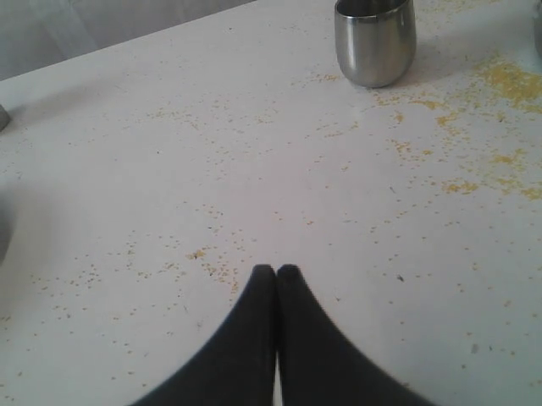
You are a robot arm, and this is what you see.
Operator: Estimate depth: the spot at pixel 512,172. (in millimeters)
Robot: ~294mm
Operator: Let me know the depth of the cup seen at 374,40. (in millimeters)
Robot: ~362mm
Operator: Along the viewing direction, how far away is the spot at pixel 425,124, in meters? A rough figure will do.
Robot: ~0.35m
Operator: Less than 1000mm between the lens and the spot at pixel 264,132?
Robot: yep
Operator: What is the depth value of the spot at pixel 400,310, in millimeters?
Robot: ~239mm
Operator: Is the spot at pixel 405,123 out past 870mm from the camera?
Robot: nope
